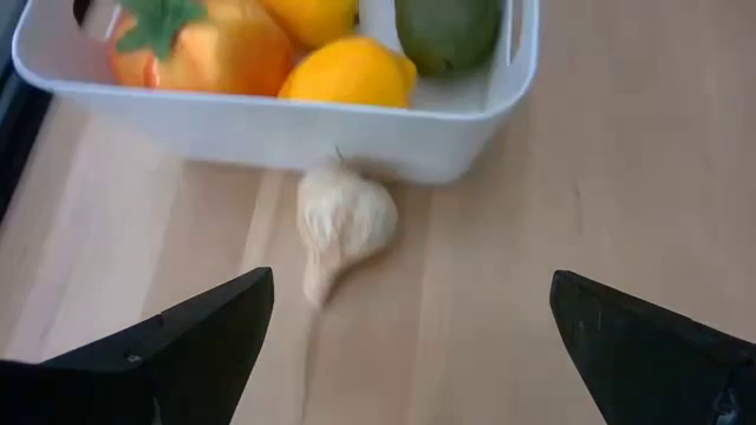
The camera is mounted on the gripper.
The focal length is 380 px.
Reading the photo row by row from the bottom, which of the orange tomato seen at (202, 47) or the pale garlic seen at (343, 224) would you reach first? Answer: the pale garlic
If objects were handed over in order from the top of the image to the bottom, which of the orange tomato seen at (202, 47) or the pale garlic seen at (343, 224) would be handed over first? Answer: the orange tomato
Shifting the green fruit seen at (447, 28) which way, left or right in the camera view, would widen the horizontal gap between it and the orange tomato seen at (202, 47)? Answer: right
Looking at the front of a transparency of this image, is the pale garlic seen at (343, 224) on the left or right of the orange tomato seen at (202, 47)? Answer: right
